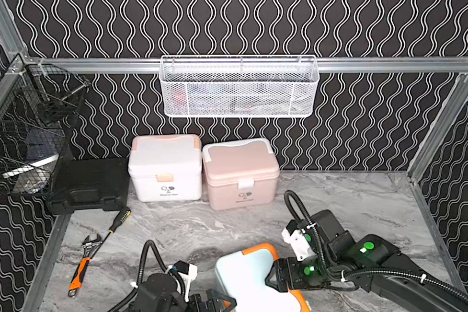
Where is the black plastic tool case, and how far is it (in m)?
(86, 182), 1.197 m
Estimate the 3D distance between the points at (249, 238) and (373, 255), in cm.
53.2
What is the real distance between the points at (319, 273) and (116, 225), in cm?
65.1
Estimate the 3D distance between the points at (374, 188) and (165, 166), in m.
0.70
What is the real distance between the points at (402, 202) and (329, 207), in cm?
24.0
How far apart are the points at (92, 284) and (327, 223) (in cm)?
66.4
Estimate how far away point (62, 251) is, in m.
1.03
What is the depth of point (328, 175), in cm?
122.4
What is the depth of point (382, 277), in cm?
53.2
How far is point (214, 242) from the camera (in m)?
1.06
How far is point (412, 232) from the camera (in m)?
1.08
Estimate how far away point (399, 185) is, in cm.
119.9
